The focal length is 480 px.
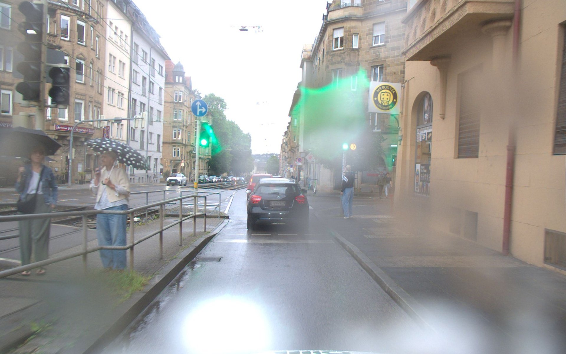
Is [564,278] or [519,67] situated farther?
[519,67]

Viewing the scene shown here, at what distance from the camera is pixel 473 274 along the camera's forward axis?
698cm

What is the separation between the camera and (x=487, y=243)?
985 centimetres

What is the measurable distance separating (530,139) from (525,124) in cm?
33

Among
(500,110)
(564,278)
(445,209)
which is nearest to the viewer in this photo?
(564,278)

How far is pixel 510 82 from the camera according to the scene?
30.0ft

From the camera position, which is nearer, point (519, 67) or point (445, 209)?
point (519, 67)

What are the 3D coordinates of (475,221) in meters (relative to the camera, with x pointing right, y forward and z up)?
(4.28, 10.85, -1.04)

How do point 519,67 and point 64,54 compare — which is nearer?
point 64,54

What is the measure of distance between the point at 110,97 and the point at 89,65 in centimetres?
924

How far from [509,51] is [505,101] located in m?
0.91

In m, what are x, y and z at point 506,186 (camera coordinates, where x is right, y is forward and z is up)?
(4.16, 9.08, -0.23)

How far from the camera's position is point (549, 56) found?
25.6ft

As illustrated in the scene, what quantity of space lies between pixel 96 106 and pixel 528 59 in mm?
47496

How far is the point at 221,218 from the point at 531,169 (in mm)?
10518

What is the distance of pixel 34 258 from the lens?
6.50m

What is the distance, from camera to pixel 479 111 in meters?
10.7

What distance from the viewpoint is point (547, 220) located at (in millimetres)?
7713

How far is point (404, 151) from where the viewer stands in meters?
15.8

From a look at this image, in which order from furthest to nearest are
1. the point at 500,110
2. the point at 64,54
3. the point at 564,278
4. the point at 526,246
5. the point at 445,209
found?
the point at 445,209, the point at 500,110, the point at 526,246, the point at 64,54, the point at 564,278

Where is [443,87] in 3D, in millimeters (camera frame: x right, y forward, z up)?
(4048, 12387, 2149)

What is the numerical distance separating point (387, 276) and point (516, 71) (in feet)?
14.9

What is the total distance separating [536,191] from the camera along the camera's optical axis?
26.4ft
